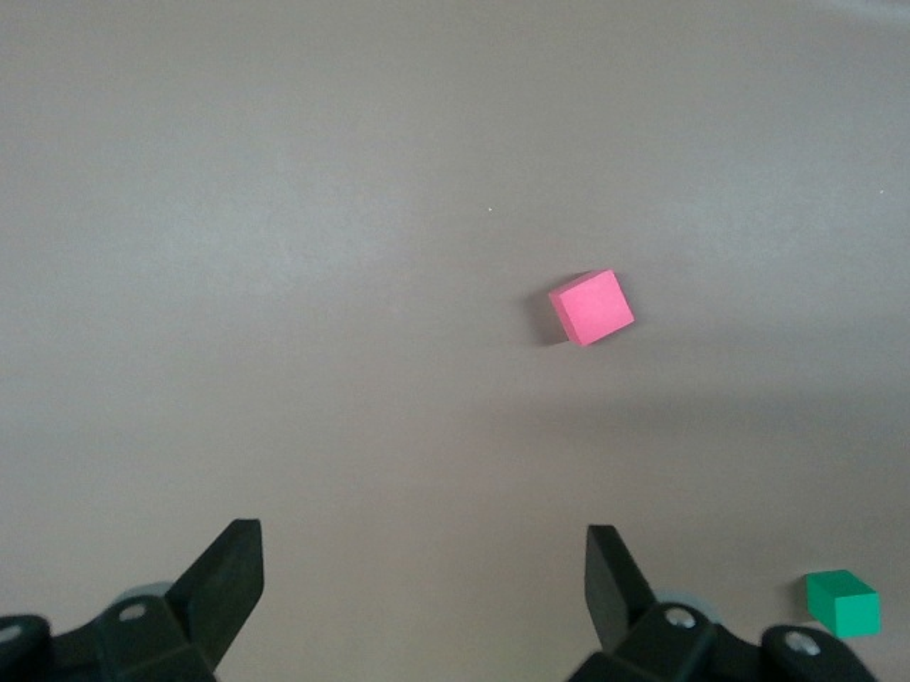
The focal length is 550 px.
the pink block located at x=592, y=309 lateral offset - Right 14.3 centimeters.
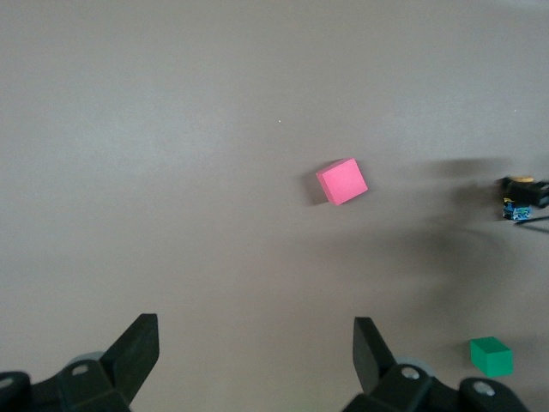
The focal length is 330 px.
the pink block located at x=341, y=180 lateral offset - Right 11.6 centimeters.
